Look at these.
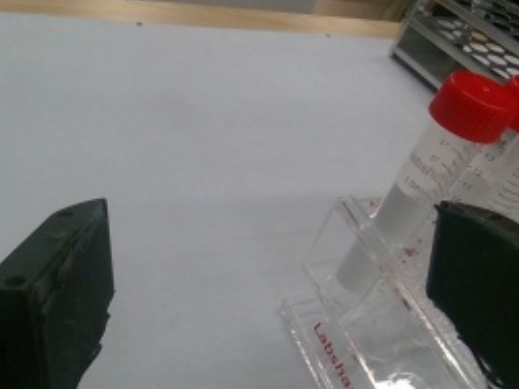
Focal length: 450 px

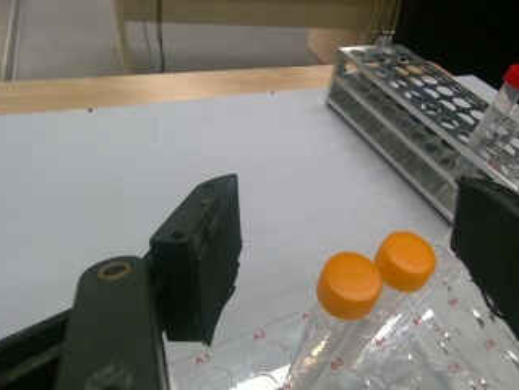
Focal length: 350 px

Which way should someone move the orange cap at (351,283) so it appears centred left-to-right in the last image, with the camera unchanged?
Left.
